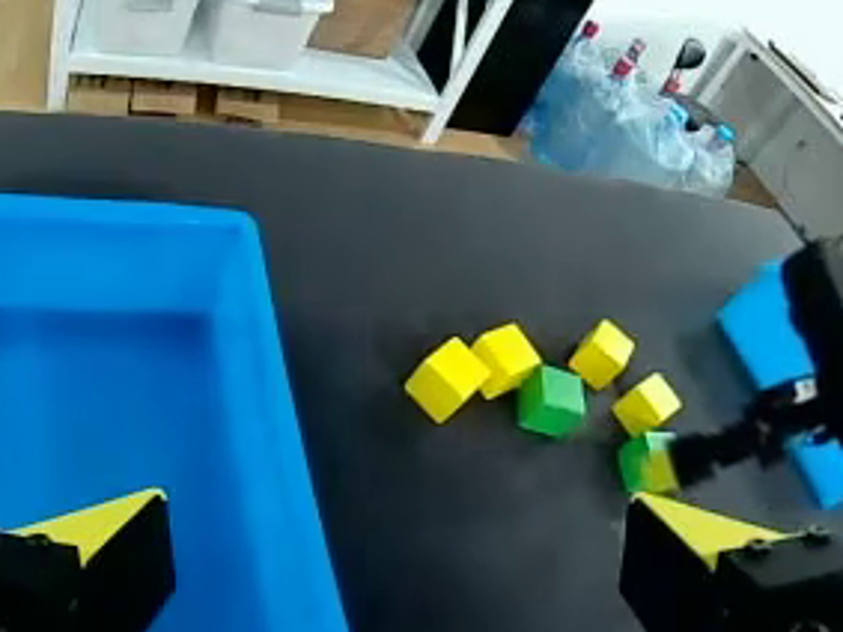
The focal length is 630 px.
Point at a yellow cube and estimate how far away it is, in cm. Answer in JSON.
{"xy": [457, 371], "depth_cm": 33.5}
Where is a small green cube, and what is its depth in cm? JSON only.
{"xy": [549, 395], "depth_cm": 35.4}
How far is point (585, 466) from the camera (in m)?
0.364
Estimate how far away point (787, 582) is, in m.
0.065
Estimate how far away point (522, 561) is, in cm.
30.3
